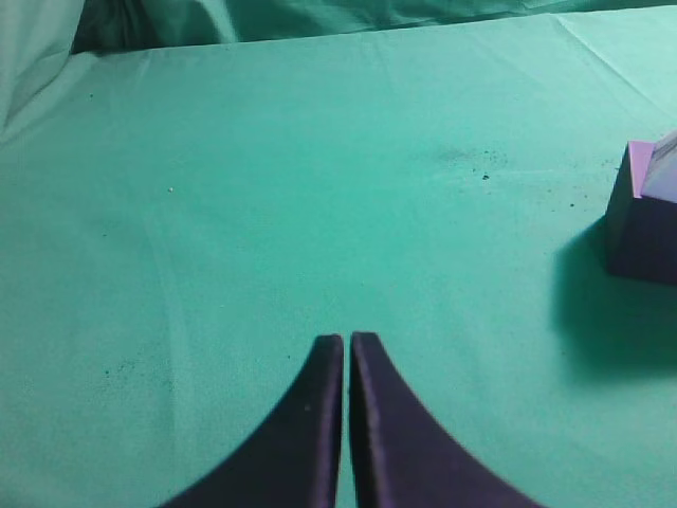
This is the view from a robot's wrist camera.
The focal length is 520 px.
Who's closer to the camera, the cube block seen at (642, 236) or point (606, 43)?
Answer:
The cube block seen at (642, 236) is nearer the lens.
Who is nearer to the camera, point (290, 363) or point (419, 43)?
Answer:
Going with point (290, 363).
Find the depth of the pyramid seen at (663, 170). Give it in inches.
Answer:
Approximately 11.5in.
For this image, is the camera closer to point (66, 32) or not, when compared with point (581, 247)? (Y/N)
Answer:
N
